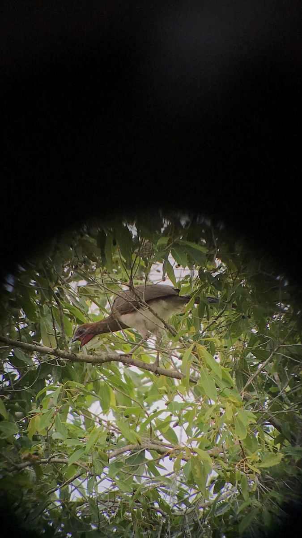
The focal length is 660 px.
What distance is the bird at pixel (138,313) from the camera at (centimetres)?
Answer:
About 216.8 cm from the camera.
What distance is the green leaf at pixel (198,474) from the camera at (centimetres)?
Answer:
About 187.8 cm from the camera.
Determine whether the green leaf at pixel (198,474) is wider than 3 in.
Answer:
No.
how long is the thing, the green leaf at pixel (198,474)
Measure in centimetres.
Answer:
It comes to about 12.0 cm.
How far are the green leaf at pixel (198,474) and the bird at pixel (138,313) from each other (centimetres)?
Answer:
About 55.3 cm, straight-line.
